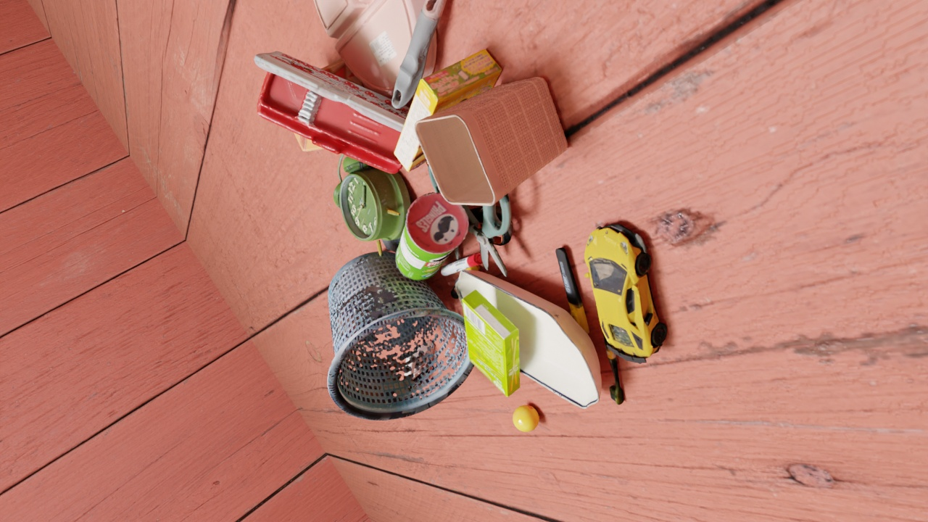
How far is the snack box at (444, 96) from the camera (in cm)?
71.3
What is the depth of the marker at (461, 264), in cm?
91.9
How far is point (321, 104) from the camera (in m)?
0.765
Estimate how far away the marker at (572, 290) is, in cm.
77.0
